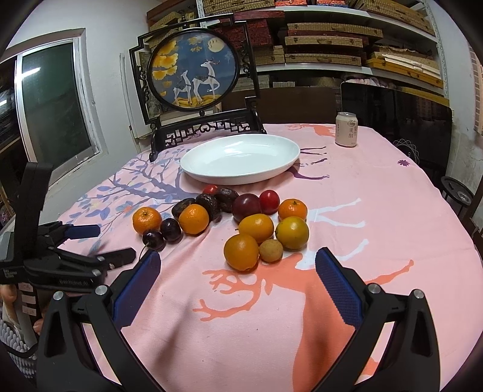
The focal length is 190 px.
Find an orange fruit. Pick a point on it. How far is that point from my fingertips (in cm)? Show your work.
Where the fingertips would meet: pixel (240, 248), depth ≈ 12.9 cm
Orange fruit: pixel (193, 219), depth ≈ 22.7 cm
Ahead = object depth - fingertip depth = 22.7 - 12.9 = 9.8 cm
Right of the fingertips ≈ -5.8 cm
Down from the fingertips ≈ -0.8 cm
Total distance = √(ahead² + right² + down²) = √(9.8² + (-5.8)² + (-0.8)²) = 11.4 cm
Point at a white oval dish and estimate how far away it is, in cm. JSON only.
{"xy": [237, 159], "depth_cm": 42.3}
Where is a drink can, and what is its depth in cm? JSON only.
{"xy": [346, 121], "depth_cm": 39.7}
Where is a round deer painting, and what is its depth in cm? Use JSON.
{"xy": [193, 68], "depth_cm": 48.4}
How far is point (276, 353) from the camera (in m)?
0.106
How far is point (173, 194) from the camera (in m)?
0.342
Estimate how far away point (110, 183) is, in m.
0.459
